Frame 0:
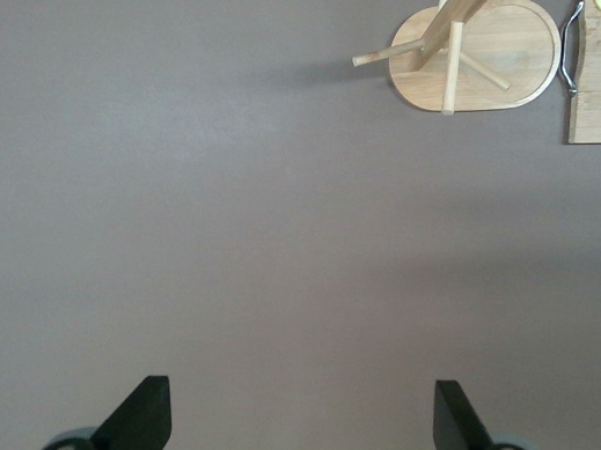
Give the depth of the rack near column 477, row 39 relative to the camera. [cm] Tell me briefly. Estimated at 56.5 cm.
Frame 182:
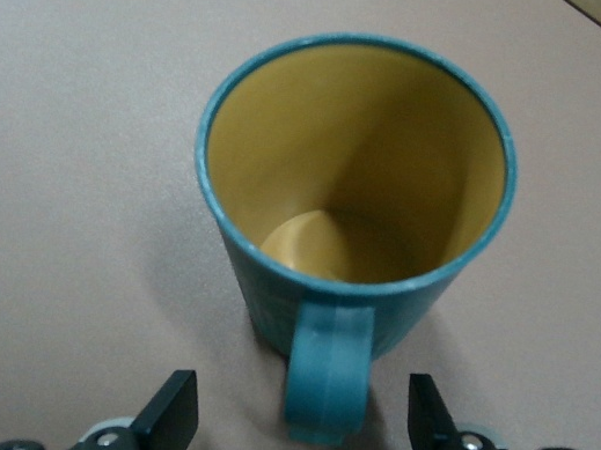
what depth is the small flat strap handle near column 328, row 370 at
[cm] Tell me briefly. Close to 9.7 cm.
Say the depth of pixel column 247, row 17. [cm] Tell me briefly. It's 28.6 cm away.
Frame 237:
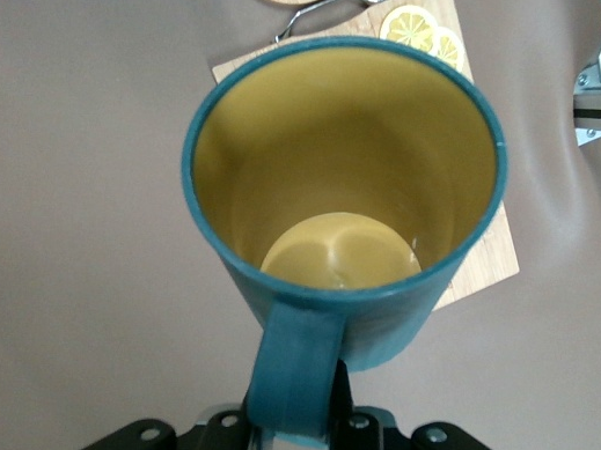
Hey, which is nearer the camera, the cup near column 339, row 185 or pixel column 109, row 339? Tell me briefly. The cup near column 339, row 185.
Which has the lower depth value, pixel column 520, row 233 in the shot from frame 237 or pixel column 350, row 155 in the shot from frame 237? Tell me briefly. Pretty sure it's pixel column 350, row 155 in the shot from frame 237.
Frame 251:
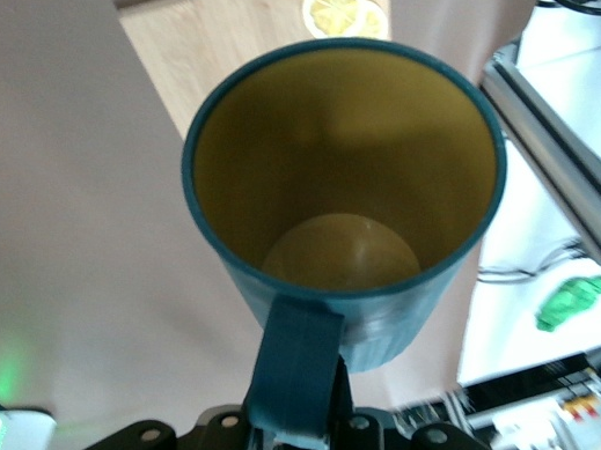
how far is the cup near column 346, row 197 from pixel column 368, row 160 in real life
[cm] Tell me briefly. Around 2.7 cm.
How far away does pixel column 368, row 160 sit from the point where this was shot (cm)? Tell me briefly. Estimated at 16.9 cm.
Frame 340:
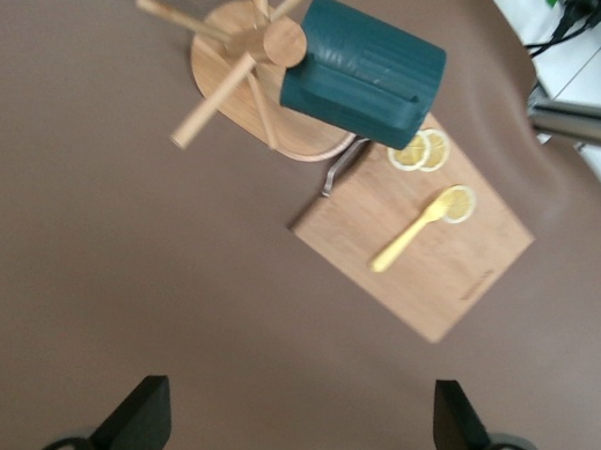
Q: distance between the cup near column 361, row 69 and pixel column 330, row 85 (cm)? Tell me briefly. roughly 2.0 cm
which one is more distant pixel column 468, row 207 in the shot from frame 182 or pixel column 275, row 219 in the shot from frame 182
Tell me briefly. Pixel column 275, row 219 in the shot from frame 182 lies farther out.
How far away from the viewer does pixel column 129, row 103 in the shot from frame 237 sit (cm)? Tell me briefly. It's roughly 43.0 cm from the lens.
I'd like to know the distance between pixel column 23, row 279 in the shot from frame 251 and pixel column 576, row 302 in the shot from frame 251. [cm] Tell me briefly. Looks like 114.5 cm.
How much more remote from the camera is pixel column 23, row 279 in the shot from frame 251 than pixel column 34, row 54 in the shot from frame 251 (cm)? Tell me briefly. Pixel column 23, row 279 in the shot from frame 251 is farther by 22.7 cm.
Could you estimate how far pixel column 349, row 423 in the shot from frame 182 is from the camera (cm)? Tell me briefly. I'd estimate 9.7 cm.
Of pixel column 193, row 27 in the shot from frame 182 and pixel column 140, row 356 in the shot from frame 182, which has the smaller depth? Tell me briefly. It's pixel column 140, row 356 in the shot from frame 182.
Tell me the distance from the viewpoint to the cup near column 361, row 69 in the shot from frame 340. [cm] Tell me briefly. I'd say 26.5 cm.
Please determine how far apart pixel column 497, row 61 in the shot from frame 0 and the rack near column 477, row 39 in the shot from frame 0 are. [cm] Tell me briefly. Best guess: 3.8 cm.
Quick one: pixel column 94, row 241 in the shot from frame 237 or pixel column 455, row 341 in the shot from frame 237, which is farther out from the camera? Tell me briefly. Pixel column 455, row 341 in the shot from frame 237 is further.
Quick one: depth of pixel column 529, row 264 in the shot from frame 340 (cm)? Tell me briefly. Pixel column 529, row 264 in the shot from frame 340 sits about 75.0 cm away.
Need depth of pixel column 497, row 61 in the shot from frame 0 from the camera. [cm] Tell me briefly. Its depth is about 56.7 cm.
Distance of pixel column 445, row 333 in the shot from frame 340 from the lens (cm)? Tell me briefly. About 75.1 cm.
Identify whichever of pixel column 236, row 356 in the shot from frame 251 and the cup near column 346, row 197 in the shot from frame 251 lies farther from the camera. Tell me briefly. Pixel column 236, row 356 in the shot from frame 251, it's more distant.
